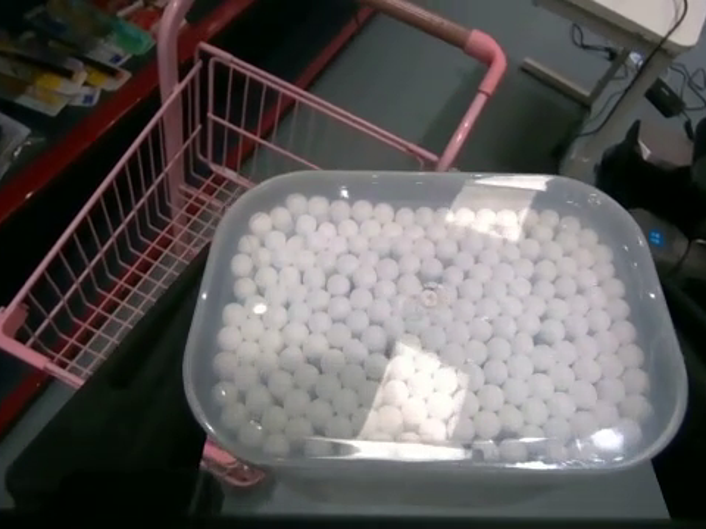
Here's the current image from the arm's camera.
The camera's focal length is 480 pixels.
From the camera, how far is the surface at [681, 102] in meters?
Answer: Approx. 1.89 metres
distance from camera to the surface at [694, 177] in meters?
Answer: Approx. 1.26 metres
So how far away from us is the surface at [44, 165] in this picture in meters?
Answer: Approx. 0.87 metres
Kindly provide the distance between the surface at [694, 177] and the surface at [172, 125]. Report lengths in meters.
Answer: Approx. 1.31 metres
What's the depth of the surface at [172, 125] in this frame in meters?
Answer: Approx. 0.70 metres
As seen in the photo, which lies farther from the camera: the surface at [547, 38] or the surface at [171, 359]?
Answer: The surface at [547, 38]
